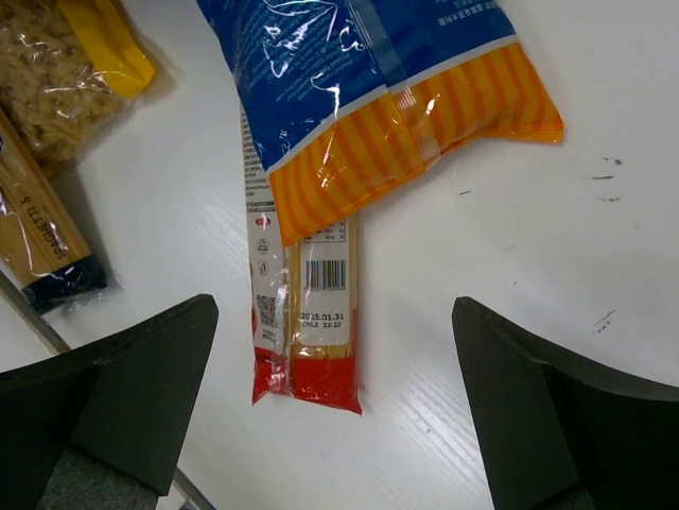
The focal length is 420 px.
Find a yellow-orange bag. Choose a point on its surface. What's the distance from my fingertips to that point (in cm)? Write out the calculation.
Where the fingertips would meet: pixel (332, 305), depth ≈ 14.9 cm
Yellow-orange bag: pixel (359, 90), depth ≈ 22.5 cm
Forward = object depth − fingertip depth = 22.5 − 14.9 = 7.6 cm
Right of the fingertips ≈ 1.1 cm
Down from the fingertips ≈ -10.6 cm
Distance = √(forward² + right² + down²) = √(7.6² + 1.1² + (-10.6)²) = 13.1 cm
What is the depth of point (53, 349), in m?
0.398
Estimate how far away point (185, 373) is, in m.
0.124
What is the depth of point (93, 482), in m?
0.082
